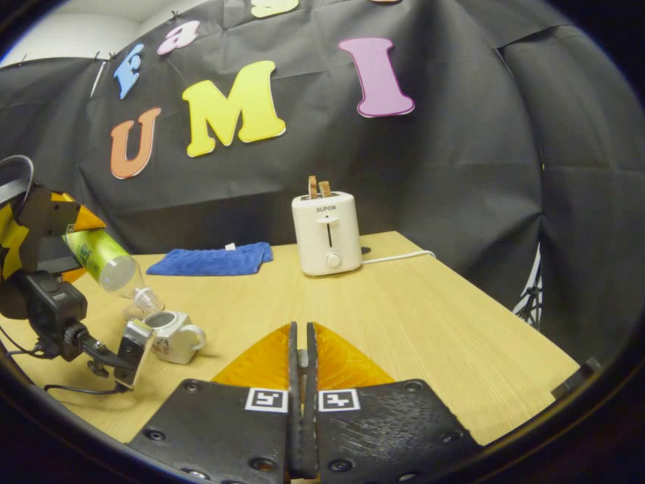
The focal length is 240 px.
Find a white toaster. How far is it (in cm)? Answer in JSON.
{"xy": [325, 234], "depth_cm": 43.8}
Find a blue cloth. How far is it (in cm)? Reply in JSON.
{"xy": [209, 260], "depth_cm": 59.5}
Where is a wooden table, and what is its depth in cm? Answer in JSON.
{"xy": [423, 317], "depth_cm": 25.8}
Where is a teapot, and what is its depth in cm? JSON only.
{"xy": [175, 333], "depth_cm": 20.3}
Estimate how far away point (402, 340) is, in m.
0.223
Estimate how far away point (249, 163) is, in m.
0.683
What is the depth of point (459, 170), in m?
0.538
